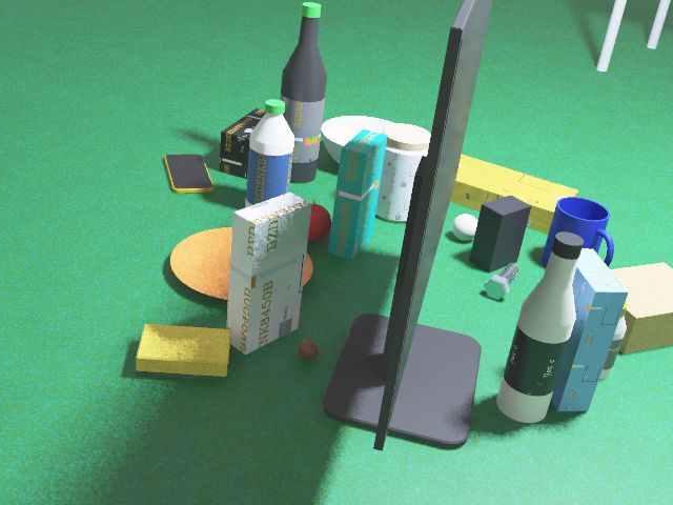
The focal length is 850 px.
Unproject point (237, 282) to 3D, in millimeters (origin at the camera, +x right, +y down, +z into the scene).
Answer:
(-119, 36, 1018)

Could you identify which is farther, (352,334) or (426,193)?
(352,334)

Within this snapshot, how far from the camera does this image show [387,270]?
1.270 metres

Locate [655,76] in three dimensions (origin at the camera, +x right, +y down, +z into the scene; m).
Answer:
(0.864, -0.477, 2.330)

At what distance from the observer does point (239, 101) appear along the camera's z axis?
180.8cm

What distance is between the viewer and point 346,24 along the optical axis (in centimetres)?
243.3

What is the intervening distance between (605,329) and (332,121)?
77.9 cm

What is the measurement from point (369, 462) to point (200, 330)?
0.880 feet

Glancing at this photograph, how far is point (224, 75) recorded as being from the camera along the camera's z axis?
1.942m

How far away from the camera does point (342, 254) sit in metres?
1.285

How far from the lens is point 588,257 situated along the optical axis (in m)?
1.011

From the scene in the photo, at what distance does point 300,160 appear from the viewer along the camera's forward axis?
147.1cm

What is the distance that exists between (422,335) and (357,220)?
8.63 inches

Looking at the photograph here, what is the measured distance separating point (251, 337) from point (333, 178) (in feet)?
1.793

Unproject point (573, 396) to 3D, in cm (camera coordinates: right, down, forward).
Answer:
(28.1, 17.0, 102.0)

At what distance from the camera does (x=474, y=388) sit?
1.034 m

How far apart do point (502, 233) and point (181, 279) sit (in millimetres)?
474

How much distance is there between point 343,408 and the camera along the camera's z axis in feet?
3.189

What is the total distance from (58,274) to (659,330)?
817 mm
